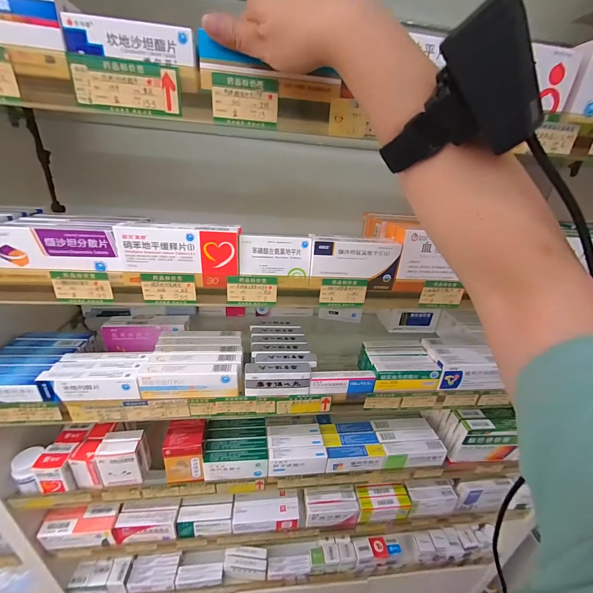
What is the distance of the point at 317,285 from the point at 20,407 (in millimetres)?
445

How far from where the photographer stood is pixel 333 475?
52.9cm

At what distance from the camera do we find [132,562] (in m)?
0.651

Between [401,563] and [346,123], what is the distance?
996mm

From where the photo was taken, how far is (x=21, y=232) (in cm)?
30.0

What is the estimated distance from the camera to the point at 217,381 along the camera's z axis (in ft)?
1.312

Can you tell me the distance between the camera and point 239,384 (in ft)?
1.401

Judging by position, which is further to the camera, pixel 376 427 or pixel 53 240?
pixel 376 427

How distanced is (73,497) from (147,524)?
0.504 ft

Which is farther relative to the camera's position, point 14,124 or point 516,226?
point 14,124

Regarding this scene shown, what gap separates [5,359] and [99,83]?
41.3cm

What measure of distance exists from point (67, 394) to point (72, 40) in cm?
39.8

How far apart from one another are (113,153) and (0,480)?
613 mm

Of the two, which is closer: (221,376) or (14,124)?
(221,376)

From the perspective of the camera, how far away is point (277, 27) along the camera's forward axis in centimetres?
20.9

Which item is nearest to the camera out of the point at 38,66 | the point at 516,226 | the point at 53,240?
the point at 516,226

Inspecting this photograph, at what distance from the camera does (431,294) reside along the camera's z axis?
1.238ft

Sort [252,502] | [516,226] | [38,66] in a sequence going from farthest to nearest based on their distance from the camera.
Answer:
[252,502] → [38,66] → [516,226]

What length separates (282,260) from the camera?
1.113 ft

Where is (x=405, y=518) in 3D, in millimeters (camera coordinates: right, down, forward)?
(246, 501, 633)

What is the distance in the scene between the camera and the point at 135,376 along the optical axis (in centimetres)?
38.7

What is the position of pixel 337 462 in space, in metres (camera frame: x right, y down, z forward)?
(0.076, 0.305, 0.516)

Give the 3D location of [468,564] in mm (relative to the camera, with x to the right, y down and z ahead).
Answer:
(455, 711, 744)
